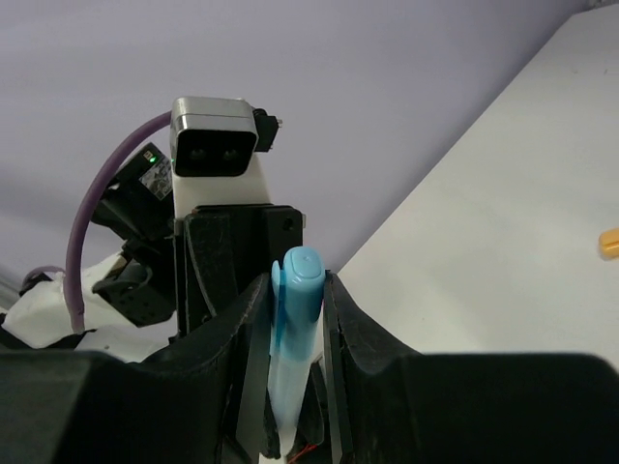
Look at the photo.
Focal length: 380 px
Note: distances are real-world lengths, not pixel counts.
What distance is there between the spot at (x=152, y=76) and the spot at (x=481, y=228)?
53.2 centimetres
The spot at (x=51, y=302) is how far from the spot at (x=427, y=68)?
65.2 centimetres
distance from camera to the spot at (x=481, y=228)?
48.4 centimetres
I want to know how far the spot at (x=152, y=76) is from the camera.
59.1 centimetres
What's farther from the viewpoint: the spot at (x=8, y=215) or the spot at (x=85, y=336)?
the spot at (x=8, y=215)
